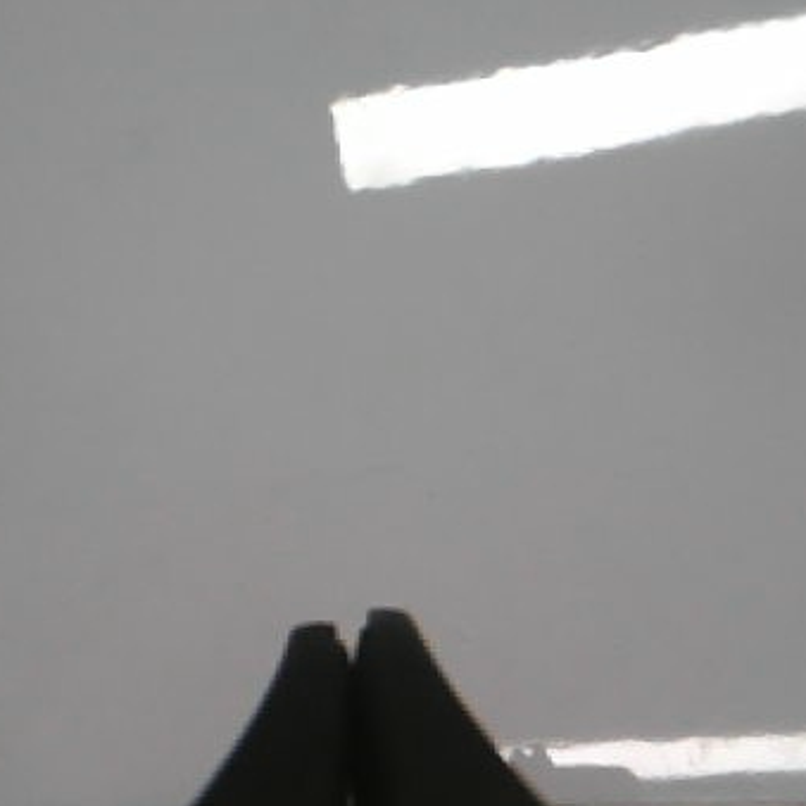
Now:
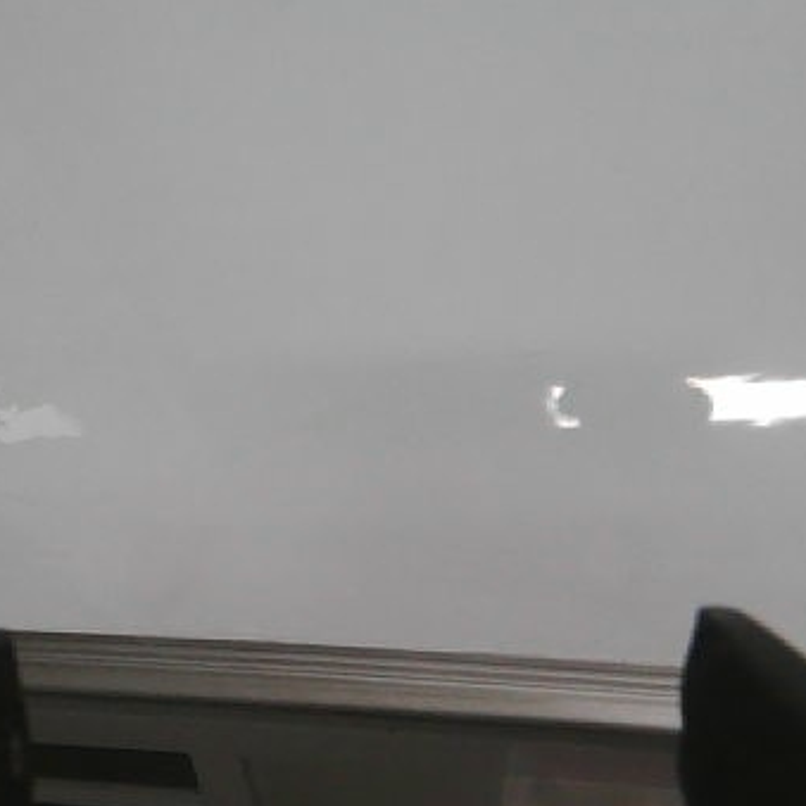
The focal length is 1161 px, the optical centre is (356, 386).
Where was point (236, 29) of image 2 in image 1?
[90, 182]
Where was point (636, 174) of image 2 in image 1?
[474, 287]
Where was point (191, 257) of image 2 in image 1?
[34, 395]
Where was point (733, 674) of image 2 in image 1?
on the gripper
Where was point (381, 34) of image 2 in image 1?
[228, 178]
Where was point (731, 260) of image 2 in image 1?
[572, 360]
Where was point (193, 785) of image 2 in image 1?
out of view
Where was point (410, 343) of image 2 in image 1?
[257, 464]
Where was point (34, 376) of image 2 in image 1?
out of view
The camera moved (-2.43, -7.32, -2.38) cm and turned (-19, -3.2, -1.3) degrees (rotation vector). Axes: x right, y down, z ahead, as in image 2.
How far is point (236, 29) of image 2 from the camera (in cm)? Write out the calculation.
Match in image 1: (90, 182)
Lens distortion: small
Without the rotation = (90, 182) rotated by (19, 3.2, 1.3) degrees = (139, -258)
Shift in y = -258 - 29 = -287 px
Pixels from centre = -258 - 386 = -644 px
Depth = (focal length * move down - pixels from centre * move ahead) / shift = (1161 * (-7.32) - (-644) * (-2.38)) / (-287) = (-8498.52 - 1532.72) / (-287) = -10031.24 / (-287) = 35.0 cm
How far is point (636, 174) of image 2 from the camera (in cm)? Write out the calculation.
Match in image 1: (474, 287)
Lens distortion: small
Without the rotation = (474, 287) rotated by (19, 3.2, 1.3) degrees = (561, -127)
Shift in y = -127 - 174 = -301 px
Pixels from centre = -127 - 386 = -513 px
Depth = (focal length * move down - pixels from centre * move ahead) / shift = (1161 * (-7.32) - (-513) * (-2.38)) / (-301) = (-8498.52 - 1220.94) / (-301) = -9719.46 / (-301) = 32.3 cm
